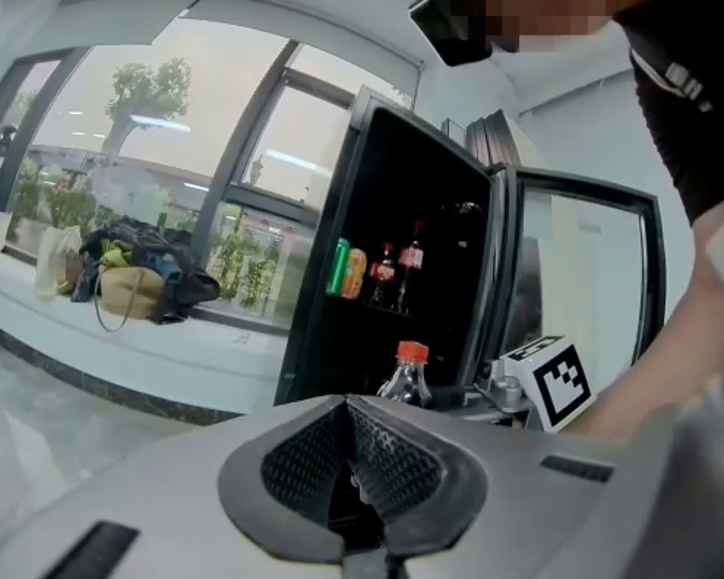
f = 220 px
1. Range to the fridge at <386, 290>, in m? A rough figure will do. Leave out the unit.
0.52
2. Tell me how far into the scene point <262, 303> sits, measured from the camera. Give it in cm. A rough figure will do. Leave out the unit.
108
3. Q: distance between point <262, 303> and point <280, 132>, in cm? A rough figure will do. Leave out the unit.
97
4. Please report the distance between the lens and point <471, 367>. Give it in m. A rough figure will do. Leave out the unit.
0.41
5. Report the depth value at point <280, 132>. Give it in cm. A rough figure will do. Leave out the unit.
104
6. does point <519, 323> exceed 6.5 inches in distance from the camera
yes
